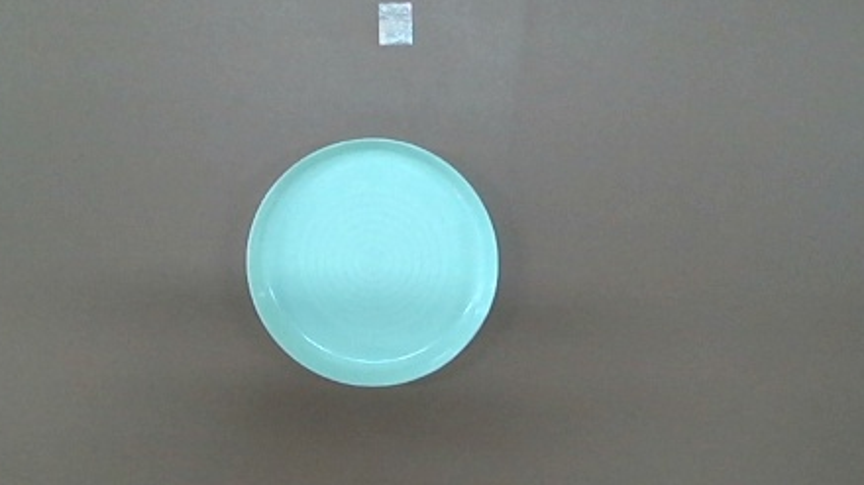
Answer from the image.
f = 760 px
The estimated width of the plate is 18.6 cm.
